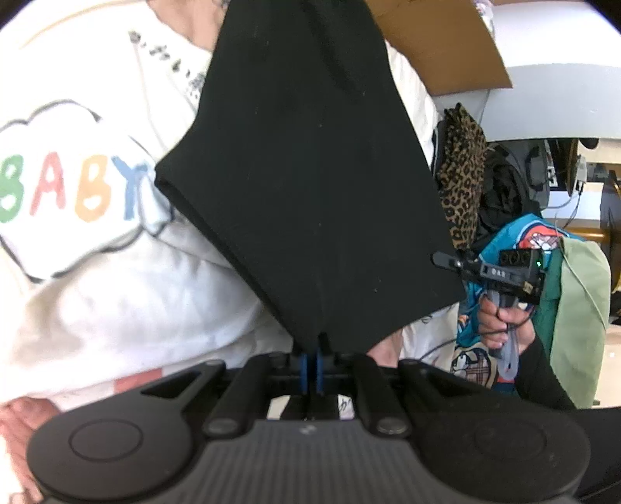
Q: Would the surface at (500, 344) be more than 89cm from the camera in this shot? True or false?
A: false
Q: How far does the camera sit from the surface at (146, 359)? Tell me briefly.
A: From the lens, the surface at (146, 359) is about 18.4cm away.
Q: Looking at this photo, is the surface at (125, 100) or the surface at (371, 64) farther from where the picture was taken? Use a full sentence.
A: Of the surface at (125, 100) and the surface at (371, 64), the more distant from the viewpoint is the surface at (371, 64).
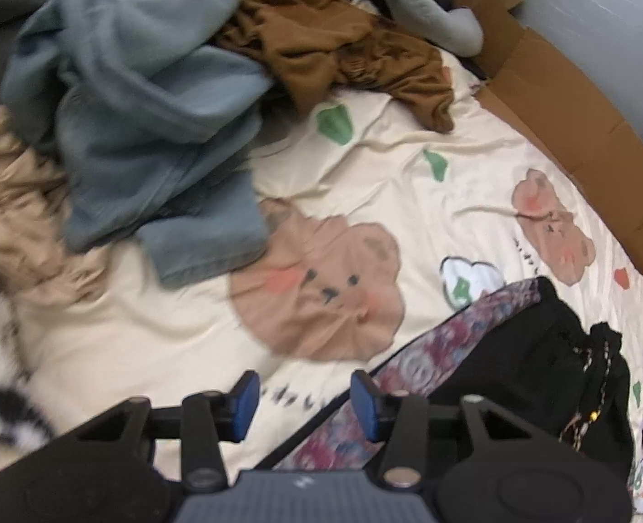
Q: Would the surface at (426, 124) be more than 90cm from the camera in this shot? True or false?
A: false
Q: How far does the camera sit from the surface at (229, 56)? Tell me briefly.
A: From the lens, the surface at (229, 56) is about 30.3cm away.
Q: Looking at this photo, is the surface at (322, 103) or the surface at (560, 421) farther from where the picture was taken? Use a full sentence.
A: Of the surface at (322, 103) and the surface at (560, 421), the more distant from the viewpoint is the surface at (322, 103).
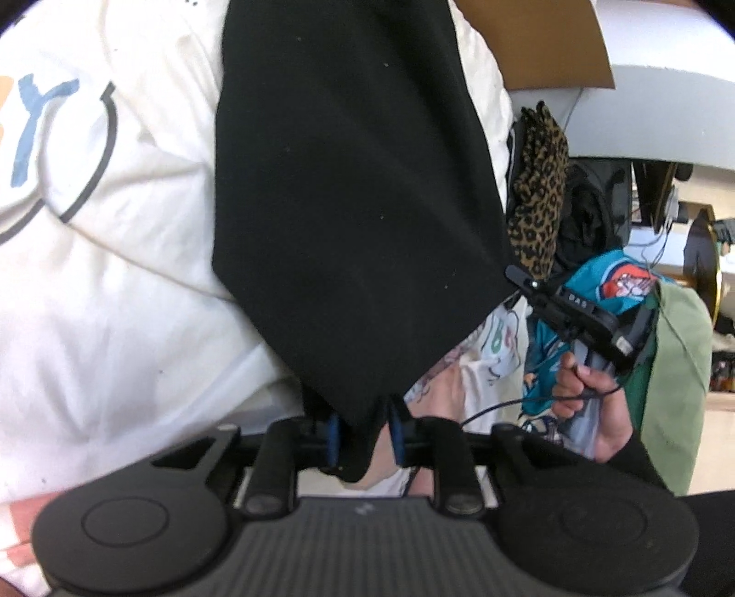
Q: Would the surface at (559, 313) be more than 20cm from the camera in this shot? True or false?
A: true
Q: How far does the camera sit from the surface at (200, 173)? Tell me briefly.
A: From the lens, the surface at (200, 173) is about 11.1cm away.
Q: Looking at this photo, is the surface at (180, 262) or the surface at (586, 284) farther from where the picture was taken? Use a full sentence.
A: Of the surface at (180, 262) and the surface at (586, 284), the more distant from the viewpoint is the surface at (586, 284).
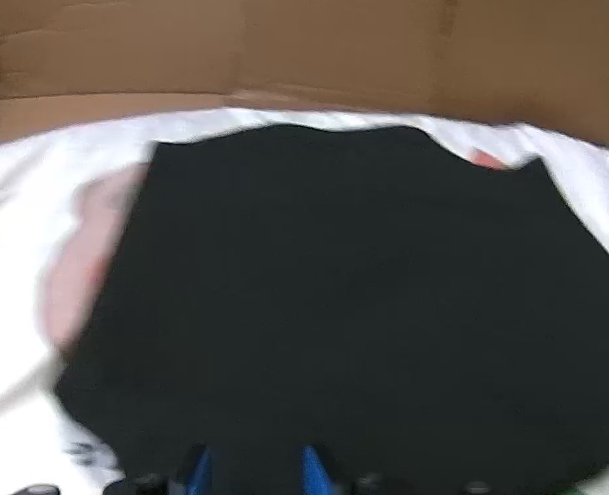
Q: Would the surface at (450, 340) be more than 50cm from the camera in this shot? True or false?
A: false
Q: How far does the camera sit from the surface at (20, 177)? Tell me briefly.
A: From the lens, the surface at (20, 177) is about 33.0cm away.
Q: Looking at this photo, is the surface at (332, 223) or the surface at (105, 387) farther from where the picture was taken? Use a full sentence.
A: Of the surface at (332, 223) and the surface at (105, 387), the more distant from the viewpoint is the surface at (332, 223).
